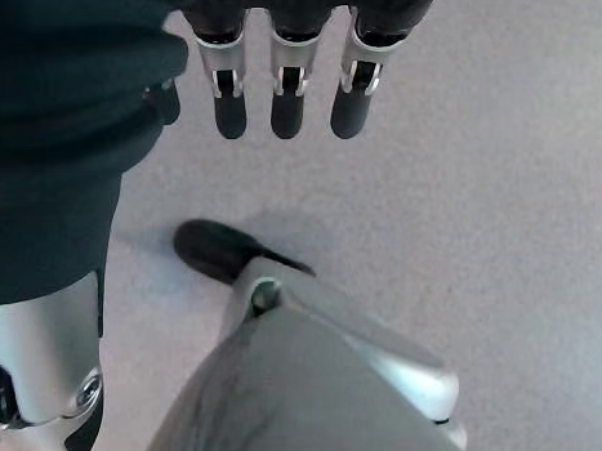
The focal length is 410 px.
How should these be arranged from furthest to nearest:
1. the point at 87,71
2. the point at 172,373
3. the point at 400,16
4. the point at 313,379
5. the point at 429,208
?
the point at 429,208
the point at 172,373
the point at 313,379
the point at 400,16
the point at 87,71

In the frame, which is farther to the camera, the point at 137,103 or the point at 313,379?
the point at 313,379

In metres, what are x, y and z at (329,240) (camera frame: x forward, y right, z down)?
(0.579, 0.039, 0.021)

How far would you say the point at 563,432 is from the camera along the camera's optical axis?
608 millimetres

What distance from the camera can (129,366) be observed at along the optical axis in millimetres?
525

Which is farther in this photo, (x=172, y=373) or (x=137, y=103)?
(x=172, y=373)

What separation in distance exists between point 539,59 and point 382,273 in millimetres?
376

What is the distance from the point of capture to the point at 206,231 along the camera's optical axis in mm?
540

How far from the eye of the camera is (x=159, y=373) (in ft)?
1.748

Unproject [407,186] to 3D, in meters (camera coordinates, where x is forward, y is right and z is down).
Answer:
(0.595, 0.147, -0.055)

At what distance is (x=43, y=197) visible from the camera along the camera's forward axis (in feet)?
0.218

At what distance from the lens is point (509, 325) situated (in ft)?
1.985

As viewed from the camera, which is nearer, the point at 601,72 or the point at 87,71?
the point at 87,71

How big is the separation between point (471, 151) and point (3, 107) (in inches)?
24.64

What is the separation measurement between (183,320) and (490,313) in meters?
0.420

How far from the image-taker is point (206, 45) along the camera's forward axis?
0.461 ft

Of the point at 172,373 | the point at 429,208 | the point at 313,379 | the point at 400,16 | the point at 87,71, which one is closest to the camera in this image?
the point at 87,71

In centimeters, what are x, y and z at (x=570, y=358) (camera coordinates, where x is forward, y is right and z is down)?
(61.4, 36.2, 18.1)

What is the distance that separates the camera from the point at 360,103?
7.30 inches

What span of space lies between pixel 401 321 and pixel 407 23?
0.515m

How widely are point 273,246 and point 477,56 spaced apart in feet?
1.294

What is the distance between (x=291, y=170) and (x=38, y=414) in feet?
1.599

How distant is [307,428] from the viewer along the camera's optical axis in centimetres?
15.4
